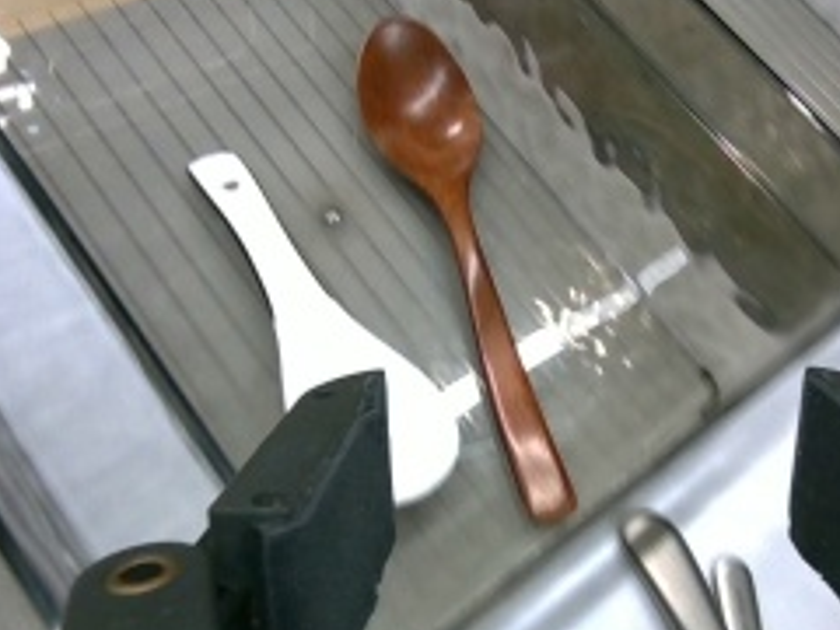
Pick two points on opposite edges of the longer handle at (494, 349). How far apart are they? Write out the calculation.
True size ≈ 11.1 cm
Endpoints: (439, 199), (556, 518)
Size in pixels = √((556 − 439)² + (518 − 199)²) = 340 px
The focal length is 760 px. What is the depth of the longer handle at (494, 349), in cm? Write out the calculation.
Distance from the camera = focal length × true size ÷ size in pixels = 760 × 11.1 ÷ 340 = 24.8 cm
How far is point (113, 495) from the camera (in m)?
0.20
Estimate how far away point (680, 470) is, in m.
0.25
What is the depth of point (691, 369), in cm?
26.4
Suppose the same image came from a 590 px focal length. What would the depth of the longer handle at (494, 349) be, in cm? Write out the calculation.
Distance from the camera = focal length × true size ÷ size in pixels = 590 × 11.1 ÷ 340 = 19.3 cm
